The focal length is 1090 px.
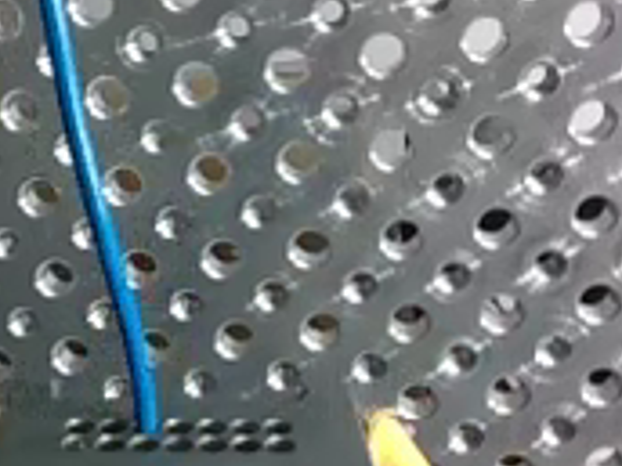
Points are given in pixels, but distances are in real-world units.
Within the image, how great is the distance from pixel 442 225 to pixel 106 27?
0.085 meters

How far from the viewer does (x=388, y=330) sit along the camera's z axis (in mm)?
253

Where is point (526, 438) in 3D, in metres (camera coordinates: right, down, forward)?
(0.049, 0.048, 0.259)

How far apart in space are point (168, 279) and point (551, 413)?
0.305ft

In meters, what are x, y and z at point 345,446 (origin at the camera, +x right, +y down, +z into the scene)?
(0.004, 0.023, 0.118)

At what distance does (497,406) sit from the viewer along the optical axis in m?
0.258

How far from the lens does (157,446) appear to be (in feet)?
0.382

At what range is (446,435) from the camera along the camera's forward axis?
0.852 ft

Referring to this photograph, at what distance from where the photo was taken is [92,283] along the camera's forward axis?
0.819 ft

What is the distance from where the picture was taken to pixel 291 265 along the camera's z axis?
0.814ft

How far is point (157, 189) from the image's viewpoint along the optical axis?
0.799ft

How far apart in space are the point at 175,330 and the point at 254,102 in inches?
2.23

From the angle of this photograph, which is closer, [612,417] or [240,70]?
[240,70]

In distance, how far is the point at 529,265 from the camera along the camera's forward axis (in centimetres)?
24.8

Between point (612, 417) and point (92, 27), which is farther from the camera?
point (612, 417)

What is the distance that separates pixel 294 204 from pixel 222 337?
1.45 inches

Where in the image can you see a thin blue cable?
[88,149]
